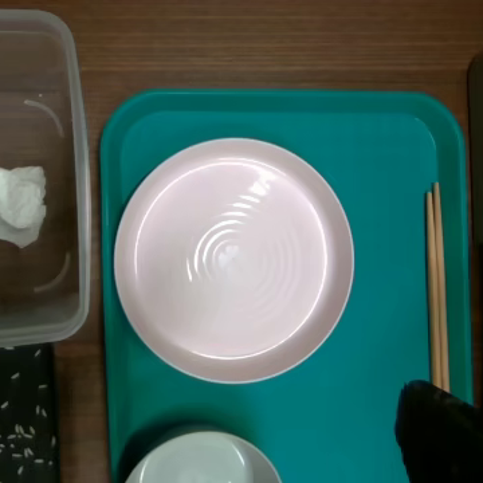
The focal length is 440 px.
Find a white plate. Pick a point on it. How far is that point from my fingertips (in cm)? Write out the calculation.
Where the fingertips would meet: at (185, 397), depth ≈ 9.5 cm
White plate: at (235, 242), depth ≈ 34.8 cm
Forward = object depth − fingertip depth = 34.8 − 9.5 = 25.3 cm
Right of the fingertips ≈ 3.7 cm
Down from the fingertips ≈ -3.5 cm
Distance = √(forward² + right² + down²) = √(25.3² + 3.7² + (-3.5)²) = 25.8 cm
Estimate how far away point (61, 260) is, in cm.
33.6
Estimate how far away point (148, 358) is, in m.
0.343
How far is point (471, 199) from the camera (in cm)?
38.8
